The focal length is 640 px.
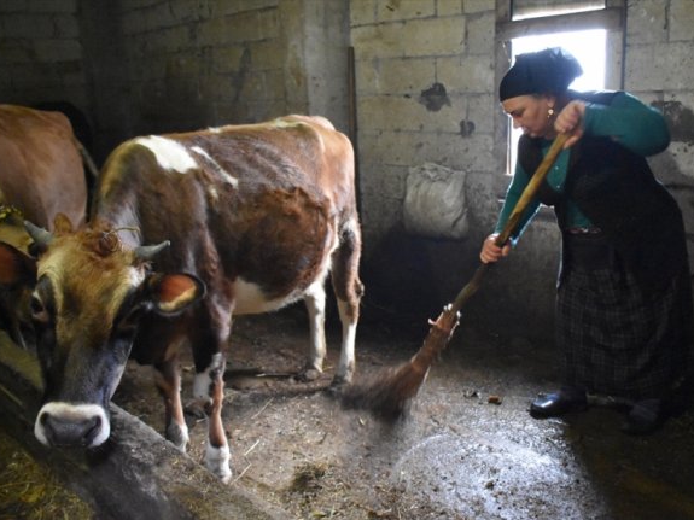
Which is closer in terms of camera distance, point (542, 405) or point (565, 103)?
point (565, 103)

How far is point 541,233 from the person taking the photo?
4.34 metres

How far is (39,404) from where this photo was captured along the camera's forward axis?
2691mm

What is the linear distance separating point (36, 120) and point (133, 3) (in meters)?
3.52

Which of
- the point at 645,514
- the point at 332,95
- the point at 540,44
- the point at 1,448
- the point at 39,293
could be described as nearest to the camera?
the point at 39,293

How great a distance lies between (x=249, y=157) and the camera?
326cm

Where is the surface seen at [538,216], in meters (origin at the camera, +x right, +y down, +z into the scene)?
(1.31, -0.30, 4.32)

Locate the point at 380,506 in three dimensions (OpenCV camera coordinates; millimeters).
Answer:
(150, 1084, 2822)

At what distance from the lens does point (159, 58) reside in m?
7.34

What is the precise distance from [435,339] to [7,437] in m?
2.20

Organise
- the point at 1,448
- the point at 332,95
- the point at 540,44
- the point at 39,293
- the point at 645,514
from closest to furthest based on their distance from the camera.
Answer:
the point at 39,293
the point at 645,514
the point at 1,448
the point at 540,44
the point at 332,95

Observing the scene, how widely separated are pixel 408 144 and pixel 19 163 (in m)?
2.72

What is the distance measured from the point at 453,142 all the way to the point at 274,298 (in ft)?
6.78

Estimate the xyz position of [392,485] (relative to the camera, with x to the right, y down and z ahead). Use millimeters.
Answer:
(214, 1048, 2974)

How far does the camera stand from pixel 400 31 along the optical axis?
16.1 ft

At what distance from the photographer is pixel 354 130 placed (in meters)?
5.44

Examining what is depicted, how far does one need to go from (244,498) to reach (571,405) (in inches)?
86.9

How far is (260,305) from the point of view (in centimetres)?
343

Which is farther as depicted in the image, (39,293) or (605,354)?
(605,354)

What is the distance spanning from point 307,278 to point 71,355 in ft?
5.22

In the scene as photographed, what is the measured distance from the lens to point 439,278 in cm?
510

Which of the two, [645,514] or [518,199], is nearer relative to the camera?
[645,514]

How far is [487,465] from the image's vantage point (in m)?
3.11
